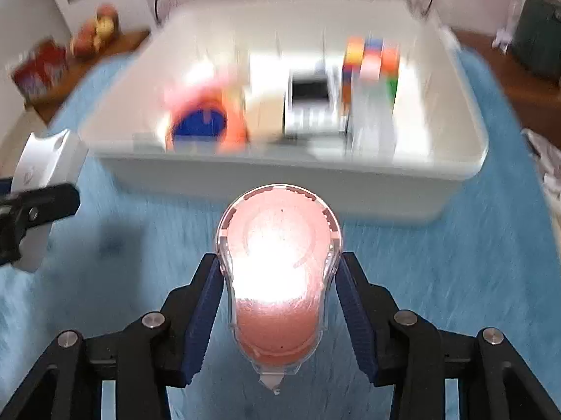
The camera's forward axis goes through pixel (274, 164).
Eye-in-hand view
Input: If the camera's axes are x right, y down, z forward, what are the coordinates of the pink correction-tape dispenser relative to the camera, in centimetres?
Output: (-0.1, 3.2, 10.0)
